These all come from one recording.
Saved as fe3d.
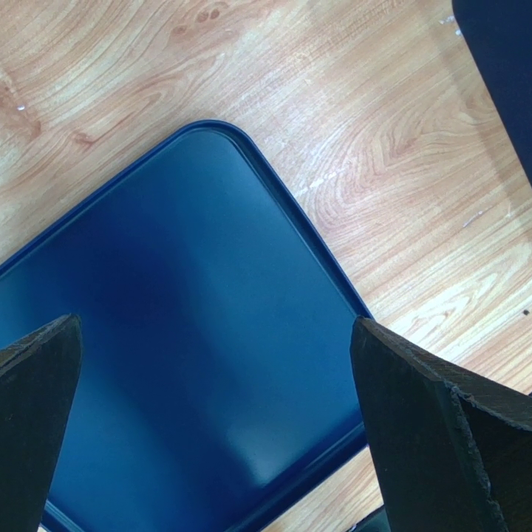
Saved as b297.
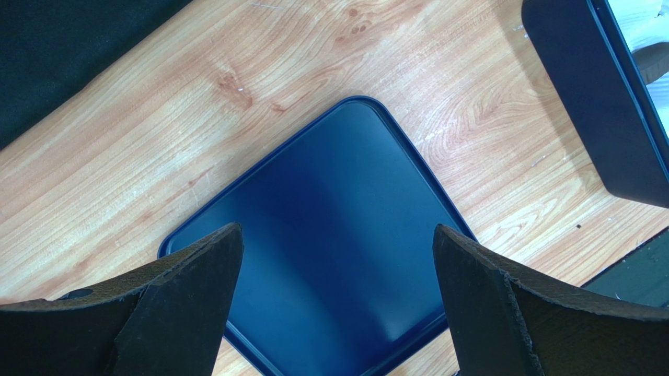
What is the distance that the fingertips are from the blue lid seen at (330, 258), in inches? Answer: about 4.1 inches
